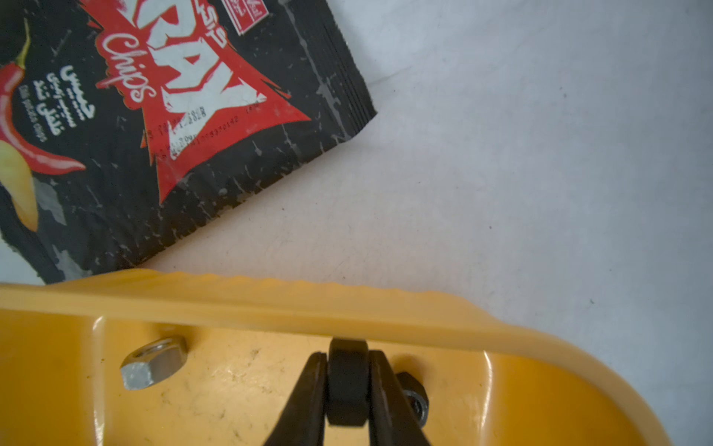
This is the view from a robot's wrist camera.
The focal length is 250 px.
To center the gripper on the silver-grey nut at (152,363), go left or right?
Left, that's it.
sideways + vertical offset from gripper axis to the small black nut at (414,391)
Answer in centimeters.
Shift 3.1 cm to the right and 3.1 cm down.
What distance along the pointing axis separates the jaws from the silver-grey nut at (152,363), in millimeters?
It's 12 mm.
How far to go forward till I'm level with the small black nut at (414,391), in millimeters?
Roughly 10 mm ahead of the tips.
